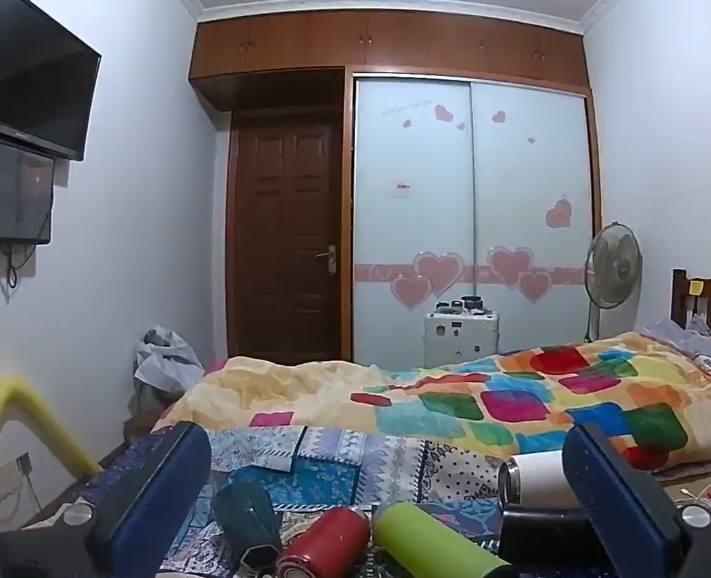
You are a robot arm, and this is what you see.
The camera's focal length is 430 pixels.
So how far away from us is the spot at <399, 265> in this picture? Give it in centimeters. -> 234.1 cm
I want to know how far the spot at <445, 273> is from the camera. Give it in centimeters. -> 232.5 cm
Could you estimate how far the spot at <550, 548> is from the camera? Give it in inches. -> 13.2 in
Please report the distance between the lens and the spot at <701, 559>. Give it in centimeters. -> 4.3 cm
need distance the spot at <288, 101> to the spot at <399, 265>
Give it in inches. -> 58.1 in
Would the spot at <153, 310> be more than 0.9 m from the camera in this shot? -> Yes
